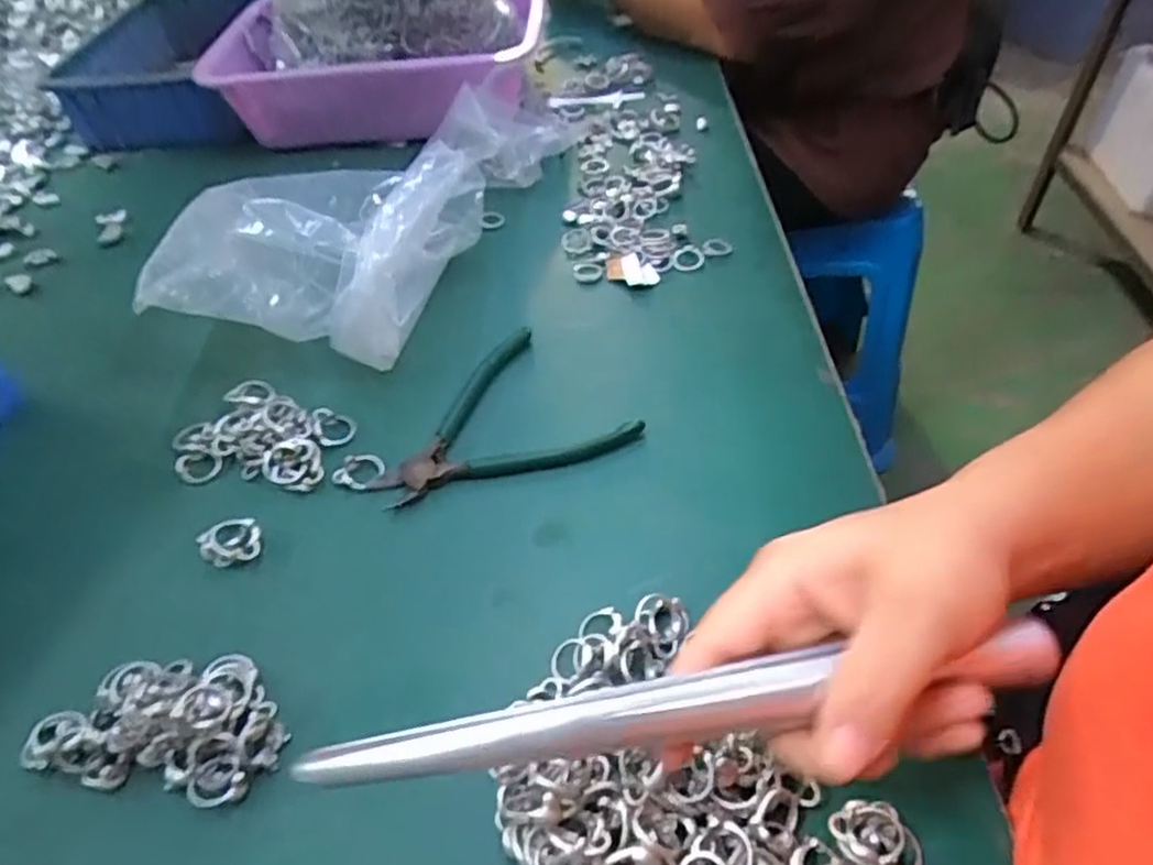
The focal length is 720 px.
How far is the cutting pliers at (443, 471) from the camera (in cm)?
43.5
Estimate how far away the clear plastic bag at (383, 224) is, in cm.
54.1
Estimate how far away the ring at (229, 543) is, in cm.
38.5
